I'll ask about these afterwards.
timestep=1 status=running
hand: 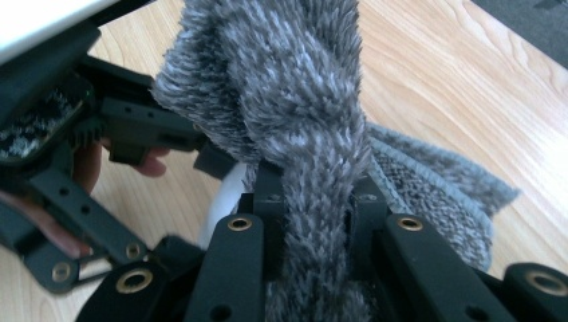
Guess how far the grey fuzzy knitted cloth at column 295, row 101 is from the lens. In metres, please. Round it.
0.08
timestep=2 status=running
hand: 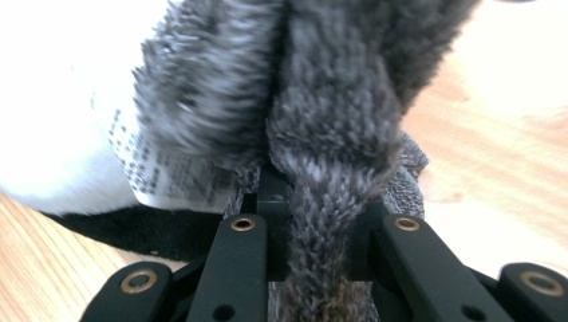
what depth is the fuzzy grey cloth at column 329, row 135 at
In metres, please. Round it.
0.07
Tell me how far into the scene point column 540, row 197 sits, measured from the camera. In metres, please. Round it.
0.14
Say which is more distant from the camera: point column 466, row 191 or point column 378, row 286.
point column 466, row 191
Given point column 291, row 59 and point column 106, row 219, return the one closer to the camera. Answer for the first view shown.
point column 291, row 59
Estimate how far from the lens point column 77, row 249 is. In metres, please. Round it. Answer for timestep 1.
0.11
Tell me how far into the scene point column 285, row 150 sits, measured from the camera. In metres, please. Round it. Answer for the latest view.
0.08
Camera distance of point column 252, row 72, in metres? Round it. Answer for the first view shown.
0.08
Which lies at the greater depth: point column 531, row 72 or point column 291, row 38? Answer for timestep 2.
point column 531, row 72
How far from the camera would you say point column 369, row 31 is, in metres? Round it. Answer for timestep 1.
0.30
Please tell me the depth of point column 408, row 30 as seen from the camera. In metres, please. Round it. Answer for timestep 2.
0.06
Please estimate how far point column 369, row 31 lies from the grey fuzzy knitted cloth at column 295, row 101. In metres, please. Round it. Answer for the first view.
0.26
